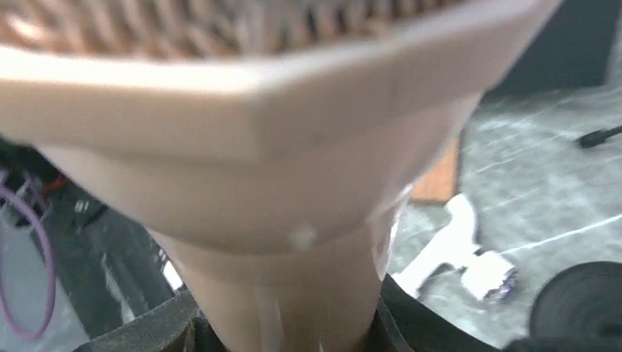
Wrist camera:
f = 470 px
**Question:** At what distance from the camera does the spot at (506, 242) appear?
**Answer:** Somewhere near 38.1 cm.

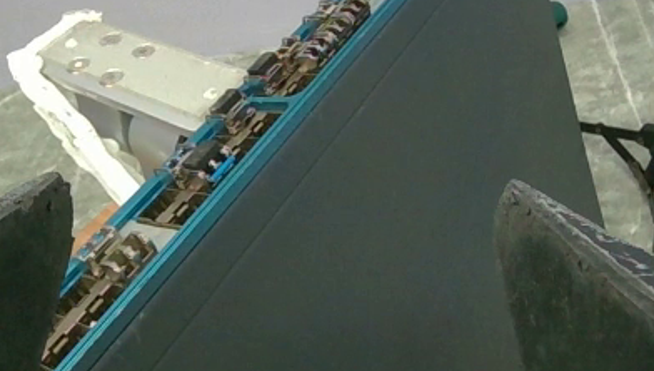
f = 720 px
**Question:** At what distance from the camera does the spot at (211, 368) appear?
**Answer:** Somewhere near 22.0 cm.

